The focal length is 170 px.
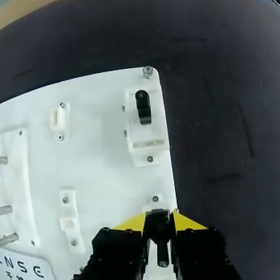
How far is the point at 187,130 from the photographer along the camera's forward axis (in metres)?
0.149

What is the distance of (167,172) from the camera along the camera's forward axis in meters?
0.134

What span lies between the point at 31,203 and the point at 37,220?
0.057ft

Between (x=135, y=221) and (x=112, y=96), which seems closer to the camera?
(x=135, y=221)

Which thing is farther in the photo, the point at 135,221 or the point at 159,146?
the point at 159,146

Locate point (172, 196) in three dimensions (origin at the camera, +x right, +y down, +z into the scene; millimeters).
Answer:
(26, 46, 130)

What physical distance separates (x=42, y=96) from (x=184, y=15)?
203 millimetres

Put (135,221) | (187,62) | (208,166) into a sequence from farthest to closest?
(187,62) > (208,166) > (135,221)

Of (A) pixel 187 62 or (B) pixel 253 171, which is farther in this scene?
(A) pixel 187 62

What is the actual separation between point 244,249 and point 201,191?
84 mm

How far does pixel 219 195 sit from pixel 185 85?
11.1 centimetres

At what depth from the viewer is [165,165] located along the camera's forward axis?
0.442 ft

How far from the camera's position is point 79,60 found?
17.2 cm

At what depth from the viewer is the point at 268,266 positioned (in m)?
0.111

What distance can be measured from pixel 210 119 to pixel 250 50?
0.422 feet

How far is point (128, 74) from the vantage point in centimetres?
15.4

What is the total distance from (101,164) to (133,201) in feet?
0.134

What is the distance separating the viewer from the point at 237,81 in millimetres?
158

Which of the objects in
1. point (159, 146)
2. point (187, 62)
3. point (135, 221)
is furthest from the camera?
point (187, 62)

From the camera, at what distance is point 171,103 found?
15.5 centimetres

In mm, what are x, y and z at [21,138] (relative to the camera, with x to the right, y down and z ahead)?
(-122, -4, 144)

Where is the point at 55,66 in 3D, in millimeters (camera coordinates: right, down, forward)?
(-106, -90, 174)

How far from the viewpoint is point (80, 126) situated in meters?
0.147
